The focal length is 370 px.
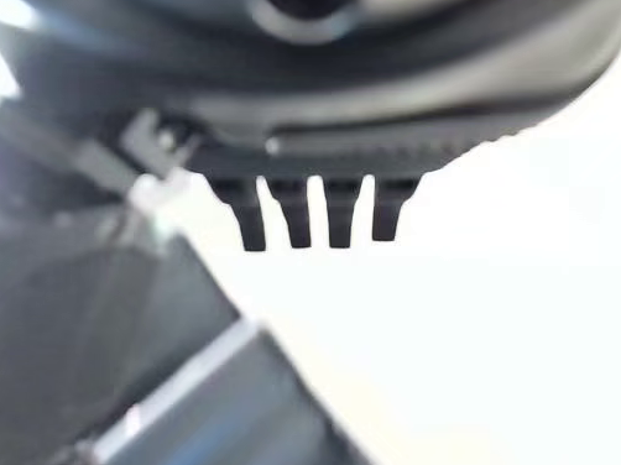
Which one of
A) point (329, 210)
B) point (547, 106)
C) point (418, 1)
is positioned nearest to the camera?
point (418, 1)

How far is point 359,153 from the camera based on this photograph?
0.07 m

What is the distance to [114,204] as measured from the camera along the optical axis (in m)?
0.06

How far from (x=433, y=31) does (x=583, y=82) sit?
0.120 feet

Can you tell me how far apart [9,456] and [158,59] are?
11.2 cm

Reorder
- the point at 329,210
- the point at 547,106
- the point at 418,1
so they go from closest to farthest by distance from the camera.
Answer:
the point at 418,1
the point at 547,106
the point at 329,210

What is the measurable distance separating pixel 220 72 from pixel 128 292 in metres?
0.04

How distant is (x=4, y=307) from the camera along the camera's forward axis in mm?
72

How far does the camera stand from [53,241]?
0.173ft

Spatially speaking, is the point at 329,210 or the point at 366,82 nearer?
the point at 366,82

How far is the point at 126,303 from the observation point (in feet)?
0.23

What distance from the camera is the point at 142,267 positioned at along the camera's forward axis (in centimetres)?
6.7

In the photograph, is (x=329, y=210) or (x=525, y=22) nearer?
(x=525, y=22)

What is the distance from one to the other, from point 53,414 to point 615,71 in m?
0.58

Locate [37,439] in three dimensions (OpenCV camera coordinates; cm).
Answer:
(-7.2, 5.5, 9.8)

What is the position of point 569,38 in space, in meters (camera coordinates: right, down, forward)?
(0.039, -0.029, 0.056)

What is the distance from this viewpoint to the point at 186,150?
2.61 inches

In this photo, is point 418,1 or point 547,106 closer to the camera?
point 418,1

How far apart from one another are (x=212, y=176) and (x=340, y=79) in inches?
1.50

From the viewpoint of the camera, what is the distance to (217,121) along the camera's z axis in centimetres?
6.0

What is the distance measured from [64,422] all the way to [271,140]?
0.09 m

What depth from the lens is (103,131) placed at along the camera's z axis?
56 mm

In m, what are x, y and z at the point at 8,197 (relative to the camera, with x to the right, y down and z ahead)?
(-0.041, -0.005, 0.054)
